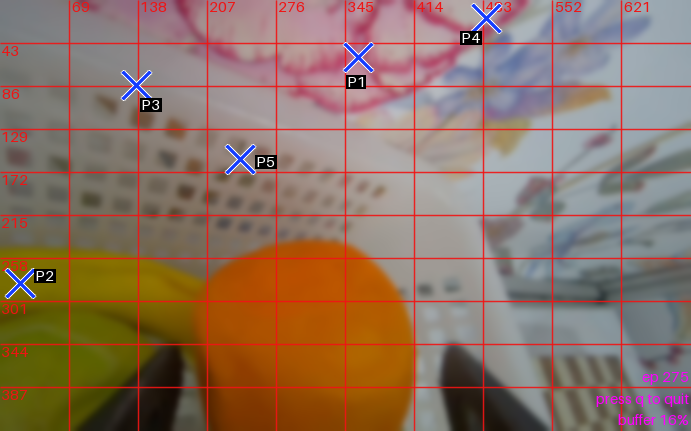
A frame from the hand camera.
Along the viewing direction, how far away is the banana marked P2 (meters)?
around 0.092 metres
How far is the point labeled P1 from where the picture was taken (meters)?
around 0.115 metres
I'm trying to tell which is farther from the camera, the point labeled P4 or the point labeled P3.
the point labeled P4
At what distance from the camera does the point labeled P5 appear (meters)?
around 0.118 metres
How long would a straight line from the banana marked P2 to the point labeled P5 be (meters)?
around 0.082 metres
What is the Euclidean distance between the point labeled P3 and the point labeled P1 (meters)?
around 0.077 metres
